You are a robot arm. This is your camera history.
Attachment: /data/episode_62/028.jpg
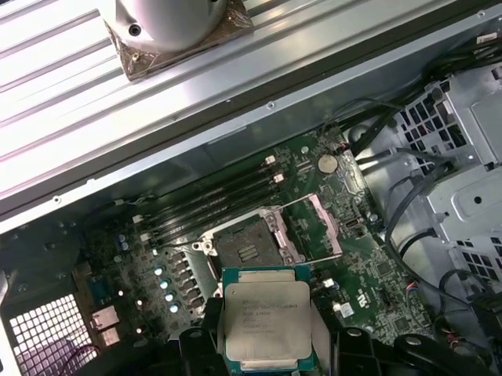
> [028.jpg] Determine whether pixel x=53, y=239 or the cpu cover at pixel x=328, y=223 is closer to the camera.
Pixel x=53, y=239.
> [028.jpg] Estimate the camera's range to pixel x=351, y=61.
About 18.3 cm.
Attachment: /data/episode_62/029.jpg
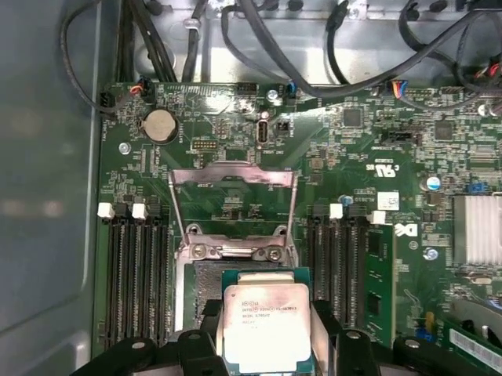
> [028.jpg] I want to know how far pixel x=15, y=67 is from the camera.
About 37.1 cm.
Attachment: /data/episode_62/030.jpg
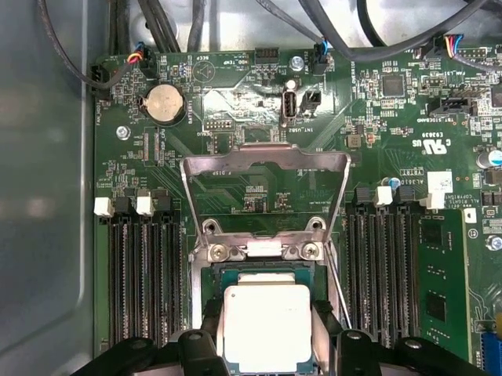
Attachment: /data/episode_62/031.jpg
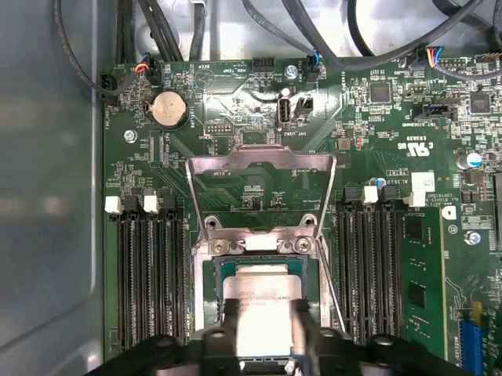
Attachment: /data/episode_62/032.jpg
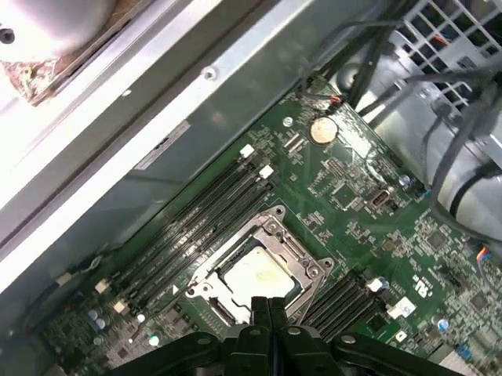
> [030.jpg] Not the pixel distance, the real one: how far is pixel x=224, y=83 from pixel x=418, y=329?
About 16.2 cm.
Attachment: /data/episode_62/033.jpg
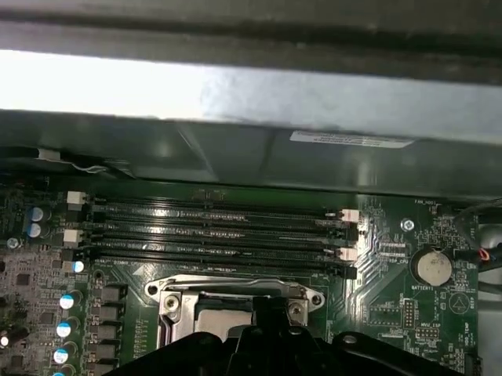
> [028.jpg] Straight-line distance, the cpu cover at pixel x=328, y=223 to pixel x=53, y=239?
About 25.1 cm.
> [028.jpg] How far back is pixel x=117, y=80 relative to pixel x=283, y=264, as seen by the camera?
About 5.0 cm.
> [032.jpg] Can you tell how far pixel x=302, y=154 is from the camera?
About 24.2 cm.
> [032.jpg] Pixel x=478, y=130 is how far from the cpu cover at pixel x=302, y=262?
About 14.1 cm.
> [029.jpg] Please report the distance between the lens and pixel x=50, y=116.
About 15.6 cm.
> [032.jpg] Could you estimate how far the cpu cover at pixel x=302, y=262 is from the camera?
About 23.9 cm.
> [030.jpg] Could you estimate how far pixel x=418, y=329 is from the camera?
About 15.4 cm.
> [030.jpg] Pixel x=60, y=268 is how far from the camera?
About 14.1 cm.
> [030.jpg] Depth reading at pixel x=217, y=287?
About 15.9 cm.
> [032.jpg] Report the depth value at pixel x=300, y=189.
About 24.2 cm.
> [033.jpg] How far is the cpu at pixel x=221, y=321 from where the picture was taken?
About 16.9 cm.
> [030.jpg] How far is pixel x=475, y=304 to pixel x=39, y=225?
About 21.2 cm.
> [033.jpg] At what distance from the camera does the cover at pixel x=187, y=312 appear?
About 17.0 cm.
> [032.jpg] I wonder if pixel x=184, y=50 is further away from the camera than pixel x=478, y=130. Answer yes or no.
No.
